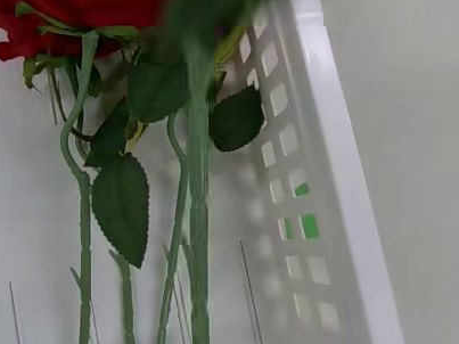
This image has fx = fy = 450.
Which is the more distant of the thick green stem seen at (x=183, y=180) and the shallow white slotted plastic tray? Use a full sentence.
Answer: Between the shallow white slotted plastic tray and the thick green stem seen at (x=183, y=180), the one that lies farther from the camera is the thick green stem.
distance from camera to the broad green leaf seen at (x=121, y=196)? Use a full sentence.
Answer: From the viewpoint of this photo, the broad green leaf seen at (x=121, y=196) is 23.4 cm away.
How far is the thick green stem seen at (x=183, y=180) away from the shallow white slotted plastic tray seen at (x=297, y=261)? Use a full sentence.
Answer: The estimated distance from the shallow white slotted plastic tray seen at (x=297, y=261) to the thick green stem seen at (x=183, y=180) is 9.4 cm.
